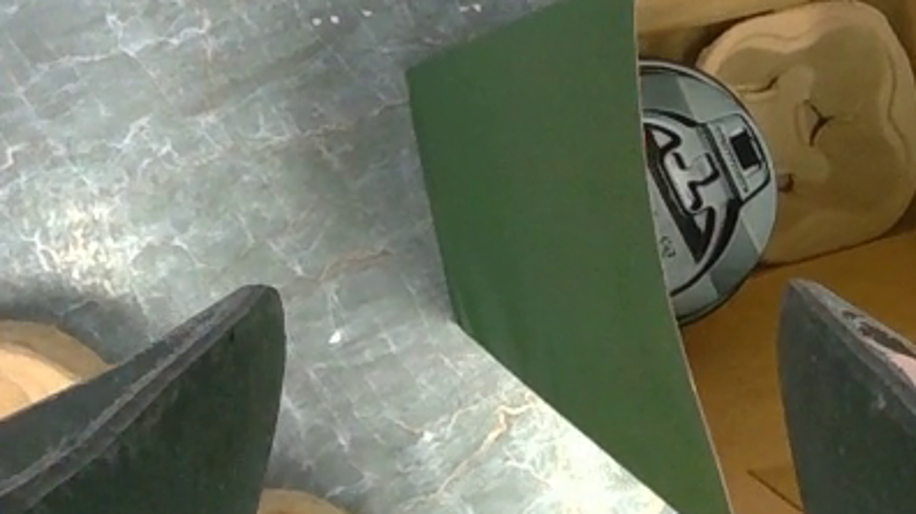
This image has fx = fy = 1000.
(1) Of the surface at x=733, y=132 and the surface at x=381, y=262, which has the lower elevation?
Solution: The surface at x=381, y=262 is lower.
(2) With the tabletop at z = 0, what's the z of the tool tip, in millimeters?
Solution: The drop is 282 mm.
